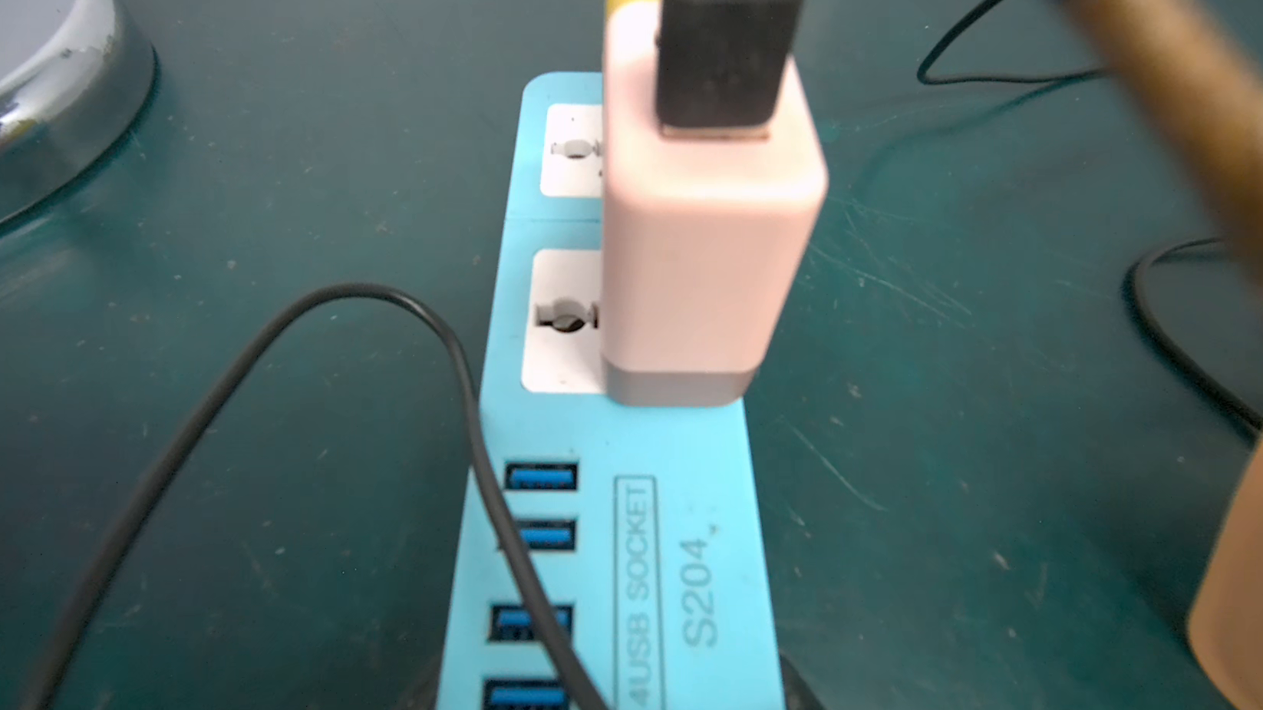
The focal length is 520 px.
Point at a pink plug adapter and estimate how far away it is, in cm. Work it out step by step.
Location: (713, 197)
Edges: (603, 203), (820, 206)
Size in pixels = sqrt((820 - 603)^2 + (206 - 203)^2) = 217 px
True size: about 2.5 cm
Depth = focal length * true size / size in pixels = 520 * 2.5 / 217 = 6.0 cm
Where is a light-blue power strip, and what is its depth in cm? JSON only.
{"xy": [631, 497], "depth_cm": 8.1}
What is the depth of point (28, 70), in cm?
15.1
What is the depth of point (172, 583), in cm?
10.1
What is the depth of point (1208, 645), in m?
0.098
